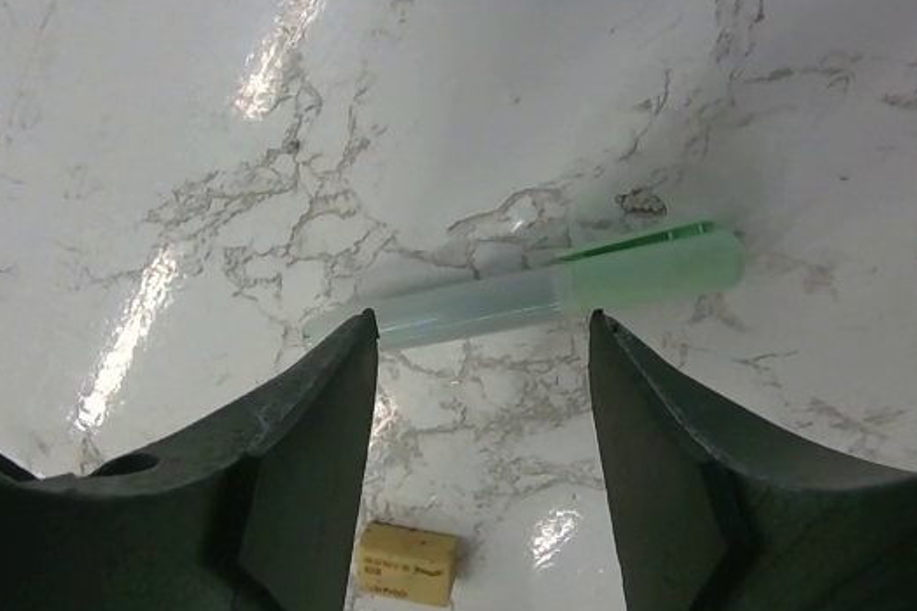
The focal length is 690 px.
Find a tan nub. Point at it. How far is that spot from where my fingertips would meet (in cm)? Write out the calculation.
Where the fingertips would meet: at (481, 334), depth ~ 14.9 cm
Tan nub: at (408, 564), depth ~ 22.7 cm
Ahead = object depth - fingertip depth = 22.7 - 14.9 = 7.8 cm
Right of the fingertips ~ -2.5 cm
Down from the fingertips ~ 8.8 cm
Total distance = sqrt(ahead**2 + right**2 + down**2) = sqrt(7.8**2 + (-2.5)**2 + 8.8**2) = 12.0 cm
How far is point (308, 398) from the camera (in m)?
0.098
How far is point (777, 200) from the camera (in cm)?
17.3
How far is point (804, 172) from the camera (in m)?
0.169
